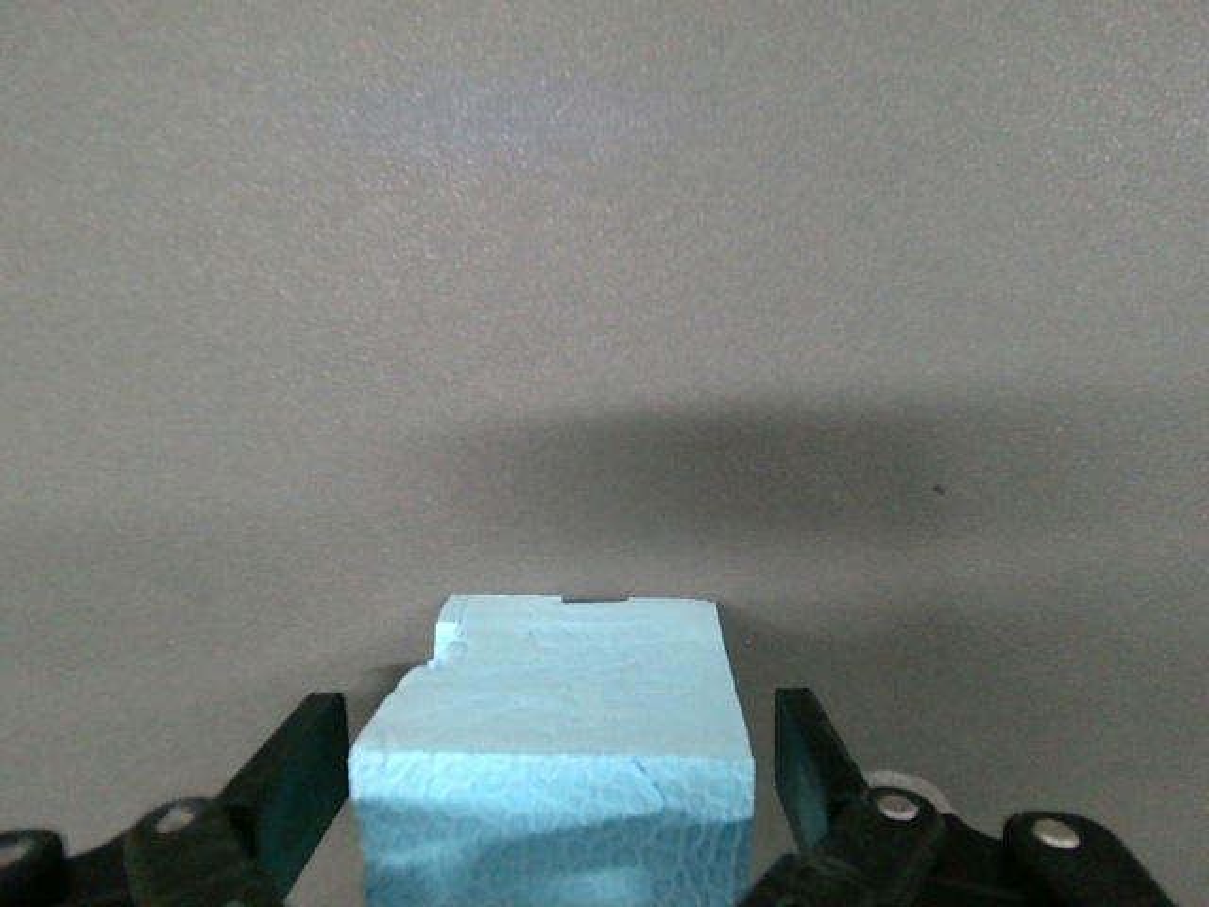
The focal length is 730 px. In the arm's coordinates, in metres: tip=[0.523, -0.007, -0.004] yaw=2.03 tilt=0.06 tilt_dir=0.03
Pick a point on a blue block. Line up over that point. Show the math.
Blue block: pixel (558, 758)
Where the gripper would land: (564, 738)
Offset right in the picture ≈ 0.005 m
Offset up in the picture ≈ 0.029 m (as if seen from straight overhead; perspective puts the point's pixel below the landing spot)
Picture right, in the arm's axes = (cos(yaw), sin(yaw)) = (cos(2.03), sin(2.03)) = (-0.443, 0.896)
Picture up, in the arm's axes = (-sin(yaw), cos(yaw)) = (-0.896, -0.443)
Move = offset right × picture right + offset up × picture up = 0.005 × (-0.443, 0.896) + 0.029 × (-0.896, -0.443) = (-0.028, -0.008) m
New position = tip + move = (0.523, -0.007) + (-0.028, -0.008) = (0.495, -0.015) m
Distance to move = √((-0.028)² + (-0.008)²) = 0.029 m
Lined up to begin with (within 0.02 m)? 0.029 ≥ 0.02, so no
